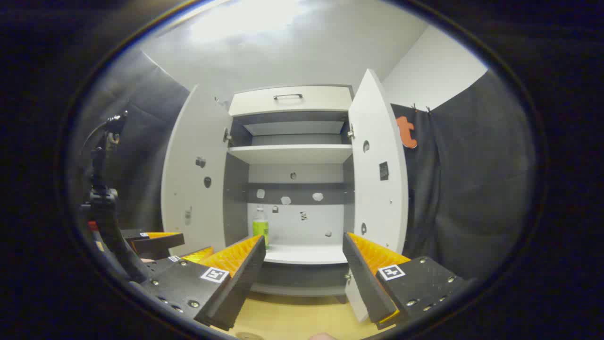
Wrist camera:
What depth does the camera see the surface at (244, 183) at? Answer in inches. Leave out the unit.

28.4

Between the surface at (244, 183) and the surface at (375, 157), how far is it? Answer in inches. Leave out the unit.

24.3

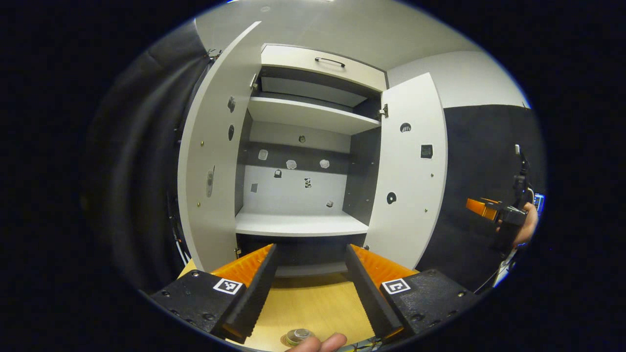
What depth does the camera see the surface at (319, 194) at? Answer in inches. Leave out the unit.

28.6

Between the surface at (252, 263) and the surface at (240, 68), how far is it? Answer in inches. Leave out the unit.

14.3

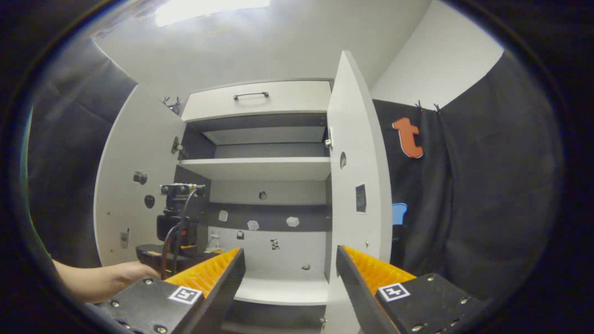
What depth does the camera see the surface at (216, 64) at? Answer in inches. Leave out the unit.

62.3

Between the surface at (413, 195) and the surface at (216, 64), how far is it? Answer in inches. Leave out the unit.

90.1

